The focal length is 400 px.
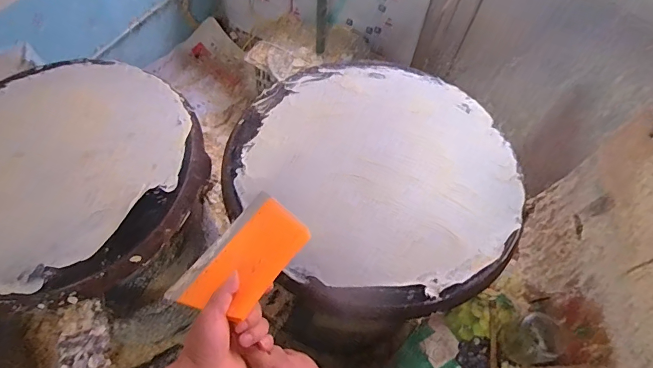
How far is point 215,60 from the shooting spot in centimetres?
224.2

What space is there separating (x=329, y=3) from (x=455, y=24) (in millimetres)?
516

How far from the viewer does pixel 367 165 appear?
0.88m

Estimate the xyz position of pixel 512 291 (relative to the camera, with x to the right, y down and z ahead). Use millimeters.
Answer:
(446, 262, 1026)

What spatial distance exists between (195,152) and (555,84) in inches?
45.78

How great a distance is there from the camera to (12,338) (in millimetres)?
1083

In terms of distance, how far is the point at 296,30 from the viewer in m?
1.72

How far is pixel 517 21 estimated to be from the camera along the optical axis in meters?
1.38

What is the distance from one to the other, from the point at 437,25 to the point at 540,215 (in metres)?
0.85

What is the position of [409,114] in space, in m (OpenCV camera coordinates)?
(0.189, -0.160, 0.967)

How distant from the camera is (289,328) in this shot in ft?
4.28

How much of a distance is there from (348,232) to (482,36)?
3.465 feet

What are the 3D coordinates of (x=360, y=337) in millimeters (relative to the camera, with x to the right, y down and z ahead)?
(107, 512, 1344)

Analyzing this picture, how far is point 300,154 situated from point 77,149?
501 mm

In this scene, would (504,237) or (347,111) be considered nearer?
(504,237)

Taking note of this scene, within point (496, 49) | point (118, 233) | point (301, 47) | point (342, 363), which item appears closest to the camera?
point (118, 233)

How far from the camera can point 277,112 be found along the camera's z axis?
0.95 m

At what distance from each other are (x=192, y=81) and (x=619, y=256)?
70.47 inches

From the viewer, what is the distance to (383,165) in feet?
2.89

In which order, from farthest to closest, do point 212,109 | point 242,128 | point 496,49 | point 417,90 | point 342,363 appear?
point 212,109
point 496,49
point 342,363
point 417,90
point 242,128

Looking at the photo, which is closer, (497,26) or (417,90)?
(417,90)

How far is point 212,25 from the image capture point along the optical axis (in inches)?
85.10

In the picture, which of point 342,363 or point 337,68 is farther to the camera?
point 342,363
